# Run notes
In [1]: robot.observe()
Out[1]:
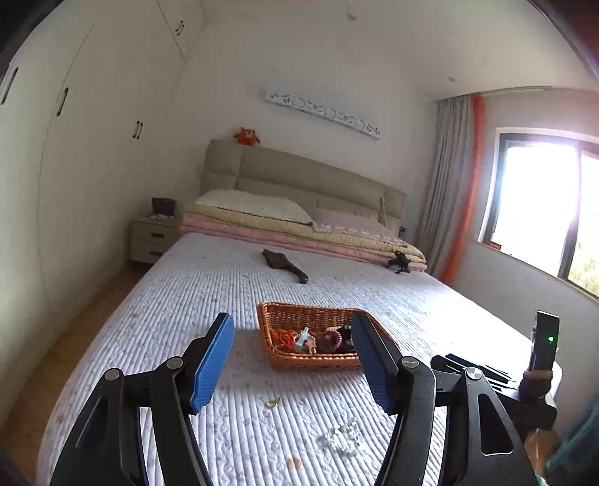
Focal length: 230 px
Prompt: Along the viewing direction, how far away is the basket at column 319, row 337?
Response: 0.47 m

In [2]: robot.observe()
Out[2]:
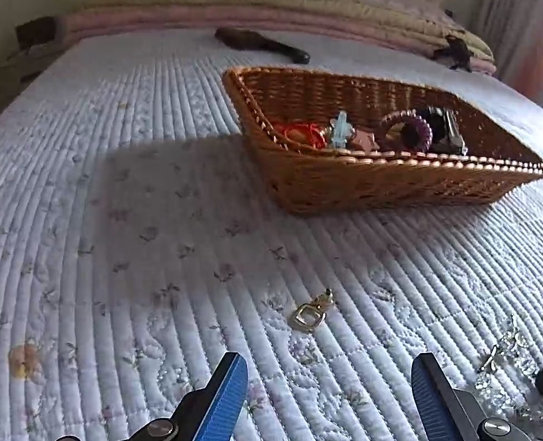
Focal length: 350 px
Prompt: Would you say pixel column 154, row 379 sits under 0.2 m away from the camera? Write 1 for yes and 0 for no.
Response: 1

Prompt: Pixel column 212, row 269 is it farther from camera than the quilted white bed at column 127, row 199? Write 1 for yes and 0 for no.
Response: 0

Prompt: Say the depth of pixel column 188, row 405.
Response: 0.08 m

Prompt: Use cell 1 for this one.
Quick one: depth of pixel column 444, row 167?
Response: 2.02 m

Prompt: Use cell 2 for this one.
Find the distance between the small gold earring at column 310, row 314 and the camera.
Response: 0.18 m

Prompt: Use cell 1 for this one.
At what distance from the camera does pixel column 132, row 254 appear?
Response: 1.51 m

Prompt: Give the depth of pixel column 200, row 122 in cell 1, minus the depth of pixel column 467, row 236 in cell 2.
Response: 1.39 m

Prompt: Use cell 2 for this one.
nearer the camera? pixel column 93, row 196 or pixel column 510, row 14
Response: pixel column 93, row 196

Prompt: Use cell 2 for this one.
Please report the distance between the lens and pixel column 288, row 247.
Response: 0.22 m

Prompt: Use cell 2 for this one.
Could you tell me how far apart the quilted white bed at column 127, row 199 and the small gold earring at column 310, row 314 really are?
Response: 0.15 m

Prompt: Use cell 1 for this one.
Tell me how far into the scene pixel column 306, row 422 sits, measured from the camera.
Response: 0.29 m

